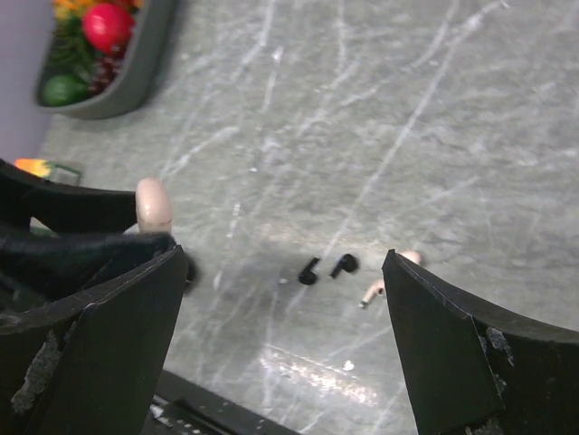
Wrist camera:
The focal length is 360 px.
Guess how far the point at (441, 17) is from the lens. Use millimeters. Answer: 377
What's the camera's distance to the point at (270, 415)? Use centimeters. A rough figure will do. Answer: 35
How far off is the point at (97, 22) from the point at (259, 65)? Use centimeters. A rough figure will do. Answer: 30
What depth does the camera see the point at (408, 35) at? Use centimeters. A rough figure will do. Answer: 39
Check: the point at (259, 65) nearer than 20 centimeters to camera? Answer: no
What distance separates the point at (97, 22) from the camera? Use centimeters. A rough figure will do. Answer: 56
